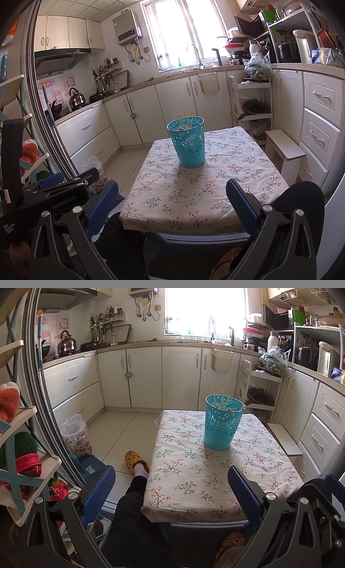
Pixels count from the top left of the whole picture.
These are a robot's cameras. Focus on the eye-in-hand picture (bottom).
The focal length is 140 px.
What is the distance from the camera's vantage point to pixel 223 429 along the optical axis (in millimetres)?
398

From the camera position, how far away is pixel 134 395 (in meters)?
1.44

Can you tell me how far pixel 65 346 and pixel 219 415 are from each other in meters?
1.59

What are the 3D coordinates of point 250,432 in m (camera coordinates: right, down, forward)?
(0.343, 0.019, 0.540)

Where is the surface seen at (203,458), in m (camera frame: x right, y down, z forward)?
(0.097, 0.095, 0.421)

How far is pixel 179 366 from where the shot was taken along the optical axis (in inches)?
47.47

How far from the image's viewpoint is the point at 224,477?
0.35m

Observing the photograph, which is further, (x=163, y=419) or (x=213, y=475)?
(x=163, y=419)

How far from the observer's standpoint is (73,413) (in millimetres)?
1040

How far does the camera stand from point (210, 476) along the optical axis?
0.36 metres

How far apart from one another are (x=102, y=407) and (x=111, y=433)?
0.51 meters

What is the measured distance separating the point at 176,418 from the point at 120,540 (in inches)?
20.20

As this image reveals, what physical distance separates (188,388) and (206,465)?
1044mm

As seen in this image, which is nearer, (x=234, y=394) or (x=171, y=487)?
(x=171, y=487)

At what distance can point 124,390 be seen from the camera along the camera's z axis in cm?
141.6

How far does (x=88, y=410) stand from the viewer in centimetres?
127.2
